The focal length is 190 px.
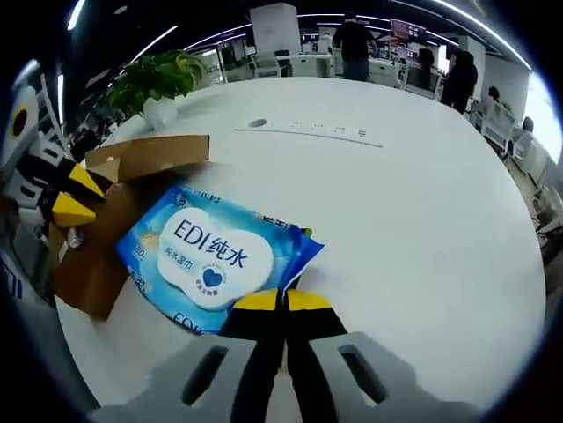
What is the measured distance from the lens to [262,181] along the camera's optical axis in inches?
9.31

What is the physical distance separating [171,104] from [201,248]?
0.659 meters

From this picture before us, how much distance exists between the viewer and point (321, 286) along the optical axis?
5.58 inches

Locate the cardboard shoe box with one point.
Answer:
[123, 189]

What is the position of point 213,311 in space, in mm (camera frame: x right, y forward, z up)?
(-49, 111, -73)

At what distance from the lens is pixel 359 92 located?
0.495 meters

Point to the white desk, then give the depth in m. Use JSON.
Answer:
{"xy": [413, 203], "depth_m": 0.182}

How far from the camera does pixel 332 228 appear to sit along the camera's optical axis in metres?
0.177

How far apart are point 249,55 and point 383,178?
5.891m

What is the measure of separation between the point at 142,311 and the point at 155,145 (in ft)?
0.602

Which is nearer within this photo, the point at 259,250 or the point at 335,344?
the point at 335,344

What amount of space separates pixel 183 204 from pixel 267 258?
103 millimetres

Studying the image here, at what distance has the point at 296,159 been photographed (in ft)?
0.848

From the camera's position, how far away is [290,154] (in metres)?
0.269

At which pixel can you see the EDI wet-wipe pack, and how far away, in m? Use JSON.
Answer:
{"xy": [214, 255], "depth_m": 0.135}

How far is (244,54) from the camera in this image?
13.071 ft

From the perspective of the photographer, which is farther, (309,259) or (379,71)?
(379,71)

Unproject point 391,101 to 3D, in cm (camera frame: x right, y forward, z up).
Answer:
(34.1, 43.2, 33.1)

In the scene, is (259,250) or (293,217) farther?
(293,217)

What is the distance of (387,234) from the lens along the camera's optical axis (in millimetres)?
163
